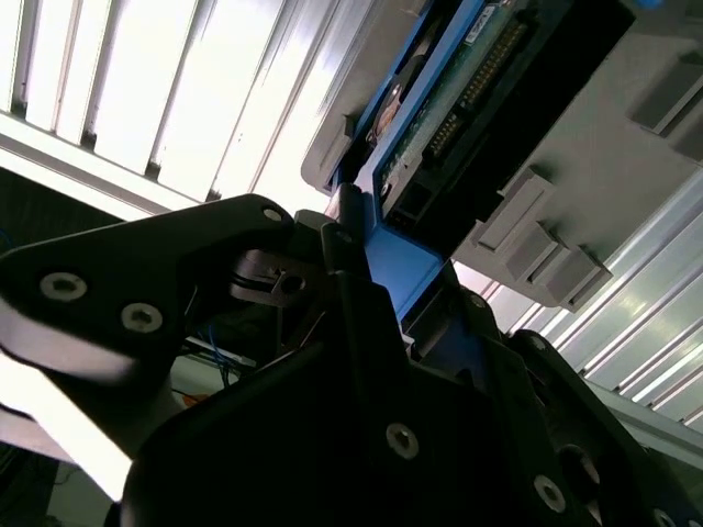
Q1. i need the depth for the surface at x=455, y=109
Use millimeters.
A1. 107

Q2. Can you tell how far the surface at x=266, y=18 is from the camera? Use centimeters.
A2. 22.6

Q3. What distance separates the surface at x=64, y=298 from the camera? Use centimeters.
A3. 6.5

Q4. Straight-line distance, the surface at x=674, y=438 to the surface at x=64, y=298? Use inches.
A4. 19.7

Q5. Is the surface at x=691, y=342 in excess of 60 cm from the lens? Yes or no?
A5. No.

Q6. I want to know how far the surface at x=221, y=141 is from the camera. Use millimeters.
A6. 260

